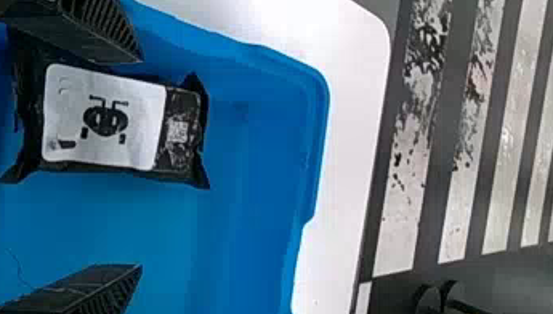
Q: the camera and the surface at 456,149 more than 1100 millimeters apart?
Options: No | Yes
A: Yes
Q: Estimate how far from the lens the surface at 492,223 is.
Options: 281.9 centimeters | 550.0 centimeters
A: 281.9 centimeters
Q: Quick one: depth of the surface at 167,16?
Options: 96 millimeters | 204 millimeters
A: 204 millimeters
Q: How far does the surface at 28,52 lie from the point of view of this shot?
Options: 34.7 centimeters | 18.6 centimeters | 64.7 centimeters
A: 18.6 centimeters
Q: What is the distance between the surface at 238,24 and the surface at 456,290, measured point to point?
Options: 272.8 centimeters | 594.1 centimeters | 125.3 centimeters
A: 272.8 centimeters
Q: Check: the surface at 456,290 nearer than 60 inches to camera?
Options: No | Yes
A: No
